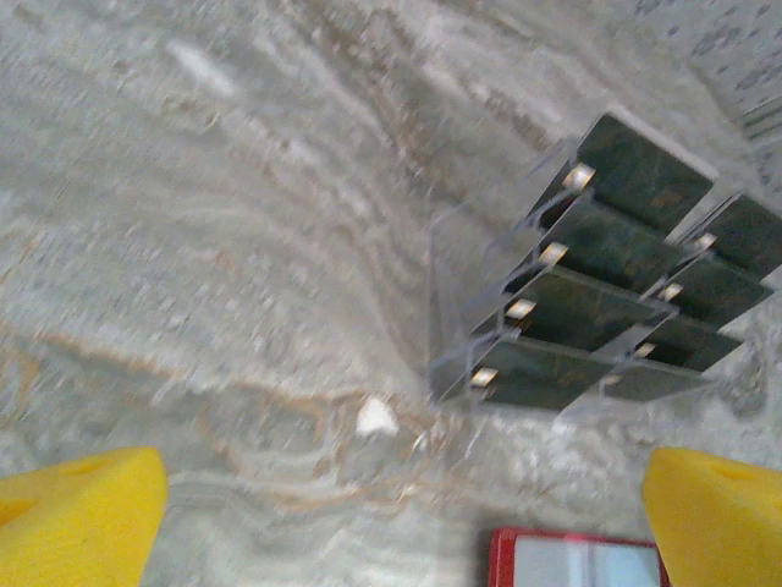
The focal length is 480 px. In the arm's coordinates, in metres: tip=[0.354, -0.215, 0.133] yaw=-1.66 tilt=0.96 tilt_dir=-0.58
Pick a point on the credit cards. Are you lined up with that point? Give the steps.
Credit cards: pixel (611, 281)
Going straight down, the gripper lands at: (234, 475)
Error right in the picture ≈ 0.154 m
Error up in the picture ≈ 0.091 m
Picture right, in the arm's axes = (cos(yaw), sin(yaw)) = (cos(-1.66), sin(-1.66)) = (-0.089, -0.996)
Picture up, in the arm's axes = (-sin(yaw), cos(yaw)) = (0.996, -0.089)
Move = error right × picture right + error up × picture up = 0.154 × (-0.089, -0.996) + 0.091 × (0.996, -0.089) = (0.077, -0.161) m
New position = tip + move = (0.354, -0.215) + (0.077, -0.161) = (0.431, -0.376) m
Length of the move = √(0.077² + (-0.161)²) = 0.178 m
Lined up (within 0.02 m)? 0.178 ≥ 0.02, so no
